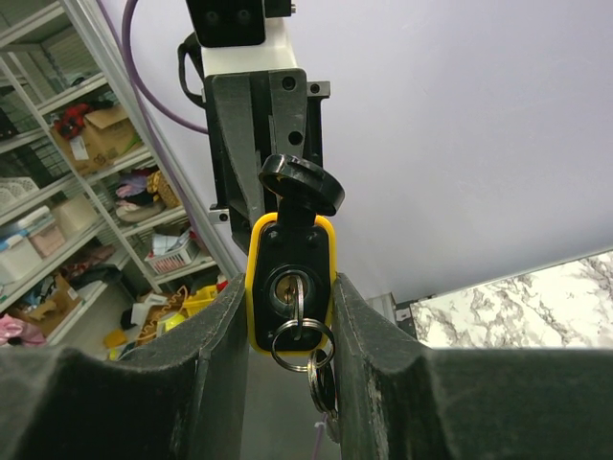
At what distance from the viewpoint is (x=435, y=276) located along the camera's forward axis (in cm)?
82.2

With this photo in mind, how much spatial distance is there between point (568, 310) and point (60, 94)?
234.8 centimetres

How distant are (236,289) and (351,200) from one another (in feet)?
2.118

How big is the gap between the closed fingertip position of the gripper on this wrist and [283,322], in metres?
0.017

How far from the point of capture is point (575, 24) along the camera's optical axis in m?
0.585

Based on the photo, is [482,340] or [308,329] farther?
[482,340]

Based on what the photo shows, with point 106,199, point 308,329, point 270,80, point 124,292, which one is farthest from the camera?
point 124,292

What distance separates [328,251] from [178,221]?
8.031 ft

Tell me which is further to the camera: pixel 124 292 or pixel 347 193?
pixel 124 292

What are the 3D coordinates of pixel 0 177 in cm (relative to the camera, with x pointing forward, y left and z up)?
(206.2, 171.2, 30.1)

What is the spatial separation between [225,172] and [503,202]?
0.667m

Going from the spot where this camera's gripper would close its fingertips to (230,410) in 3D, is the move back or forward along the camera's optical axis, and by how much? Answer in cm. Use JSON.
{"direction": "back", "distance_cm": 5.0}

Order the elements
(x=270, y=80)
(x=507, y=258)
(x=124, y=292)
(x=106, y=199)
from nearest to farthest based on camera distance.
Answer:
(x=270, y=80) < (x=507, y=258) < (x=106, y=199) < (x=124, y=292)

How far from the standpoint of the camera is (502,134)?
2.204 ft

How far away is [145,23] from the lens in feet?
2.018

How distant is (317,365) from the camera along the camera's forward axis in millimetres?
141

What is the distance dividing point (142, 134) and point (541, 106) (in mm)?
705

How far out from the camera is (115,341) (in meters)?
2.566

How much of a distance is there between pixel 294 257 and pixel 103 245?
2882mm

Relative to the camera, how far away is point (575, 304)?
0.634m

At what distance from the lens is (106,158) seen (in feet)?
6.806

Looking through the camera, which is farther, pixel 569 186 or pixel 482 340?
pixel 569 186

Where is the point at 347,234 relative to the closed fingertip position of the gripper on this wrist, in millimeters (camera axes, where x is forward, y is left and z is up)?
(641, -86, 15)

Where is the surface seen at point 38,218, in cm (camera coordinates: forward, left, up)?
(202.6, 147.3, 7.1)

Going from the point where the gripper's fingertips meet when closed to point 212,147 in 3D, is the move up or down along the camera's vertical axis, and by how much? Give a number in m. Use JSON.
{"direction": "up", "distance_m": 0.073}

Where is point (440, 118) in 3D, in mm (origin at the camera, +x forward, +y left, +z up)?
(667, -234, 202)

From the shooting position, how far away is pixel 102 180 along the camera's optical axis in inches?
90.44
